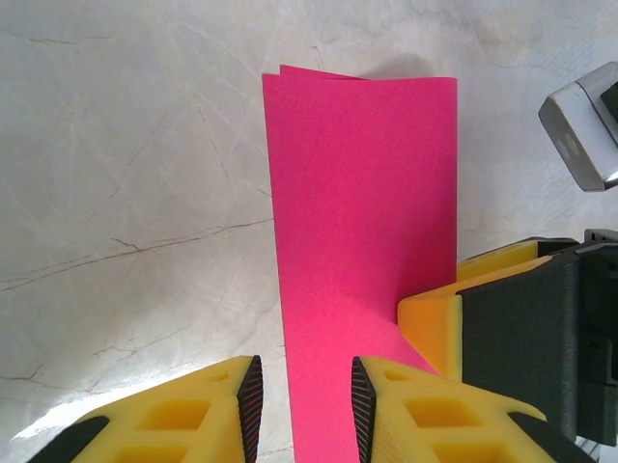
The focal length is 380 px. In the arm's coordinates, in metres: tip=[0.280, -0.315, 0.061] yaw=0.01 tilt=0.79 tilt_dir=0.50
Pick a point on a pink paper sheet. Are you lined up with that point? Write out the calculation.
Pink paper sheet: at (363, 149)
Where the gripper would land if lowered straight down: (220, 330)
Offset right in the image ≈ 0.060 m
Offset up in the image ≈ 0.061 m
Image right, in the arm's axes = (cos(yaw), sin(yaw)) = (cos(0.01), sin(0.01)) = (1.000, 0.010)
Image up, in the arm's axes = (-sin(yaw), cos(yaw)) = (-0.010, 1.000)
Move = offset right * image right + offset up * image up = 0.060 * (1.000, 0.010) + 0.061 * (-0.010, 1.000) = (0.059, 0.062) m
Target = tip + move = (0.280, -0.315) + (0.059, 0.062) = (0.339, -0.253) m
Distance to move = sqrt(0.059^2 + 0.062^2) = 0.086 m
Lined up (within 0.02 m)? 0.086 >= 0.02, so no
